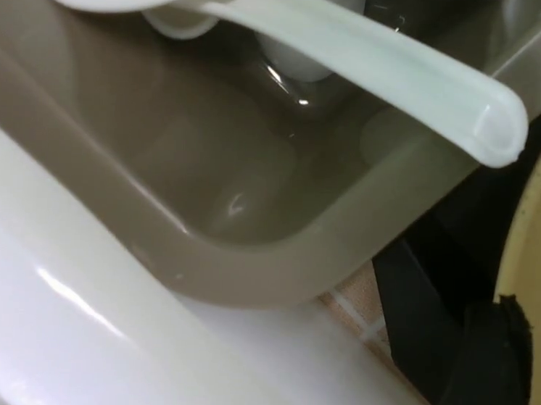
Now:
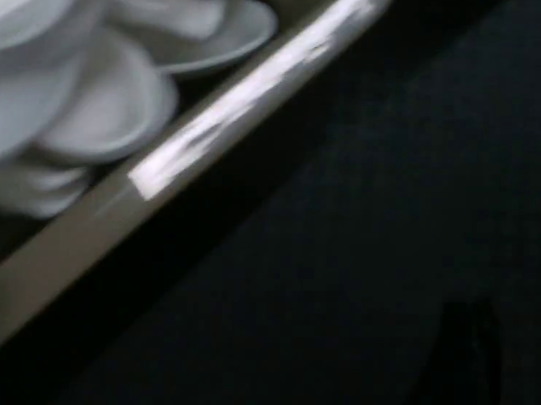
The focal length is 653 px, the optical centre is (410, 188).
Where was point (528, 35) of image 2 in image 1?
out of view
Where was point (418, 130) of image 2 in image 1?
out of view
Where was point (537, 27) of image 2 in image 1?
out of view
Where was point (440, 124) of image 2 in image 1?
out of view
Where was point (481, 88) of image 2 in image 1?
out of view
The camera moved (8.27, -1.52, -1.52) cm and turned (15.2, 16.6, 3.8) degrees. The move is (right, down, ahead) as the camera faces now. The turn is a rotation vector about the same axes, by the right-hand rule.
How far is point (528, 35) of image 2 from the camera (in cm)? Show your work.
Same point in image 1: out of view, so can't triangulate
Estimated depth ~ 29.9 cm
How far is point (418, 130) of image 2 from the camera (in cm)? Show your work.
Same point in image 1: out of view, so can't triangulate
Estimated depth ~ 27.8 cm
